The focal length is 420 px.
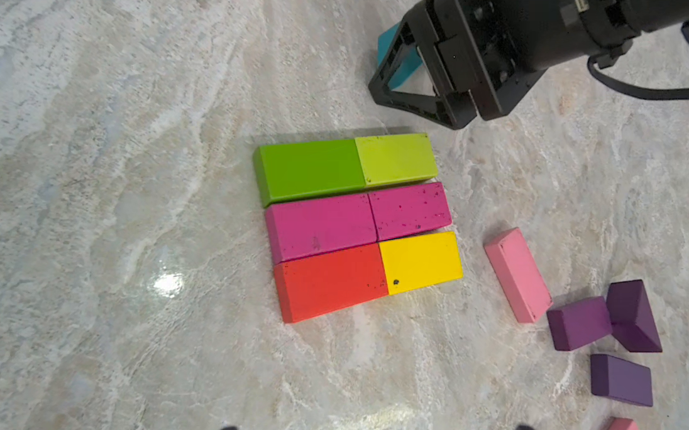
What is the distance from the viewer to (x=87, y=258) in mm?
199

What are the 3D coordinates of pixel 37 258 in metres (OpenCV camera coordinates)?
(-0.129, 0.017, 0.191)

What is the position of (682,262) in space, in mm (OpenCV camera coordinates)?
(369, 48, 432)

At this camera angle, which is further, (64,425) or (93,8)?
(93,8)

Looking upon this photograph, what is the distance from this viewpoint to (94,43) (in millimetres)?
220

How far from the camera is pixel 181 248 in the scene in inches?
8.52

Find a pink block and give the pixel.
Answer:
(517,274)

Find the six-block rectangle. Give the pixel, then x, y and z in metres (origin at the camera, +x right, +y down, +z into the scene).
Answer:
(359, 223), at (0.009, 0.005, 0.247)

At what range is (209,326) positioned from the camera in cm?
21.4

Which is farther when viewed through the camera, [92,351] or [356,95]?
[356,95]

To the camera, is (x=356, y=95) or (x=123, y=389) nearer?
(x=123, y=389)

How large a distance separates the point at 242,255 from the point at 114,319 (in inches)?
2.43

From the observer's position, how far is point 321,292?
0.228 metres

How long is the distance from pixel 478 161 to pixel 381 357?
6.38 inches

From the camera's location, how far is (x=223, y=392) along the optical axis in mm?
210

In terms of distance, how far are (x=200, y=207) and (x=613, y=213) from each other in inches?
14.79

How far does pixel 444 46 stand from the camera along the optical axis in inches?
8.52

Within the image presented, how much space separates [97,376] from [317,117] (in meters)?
0.169

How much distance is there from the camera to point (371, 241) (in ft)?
0.817
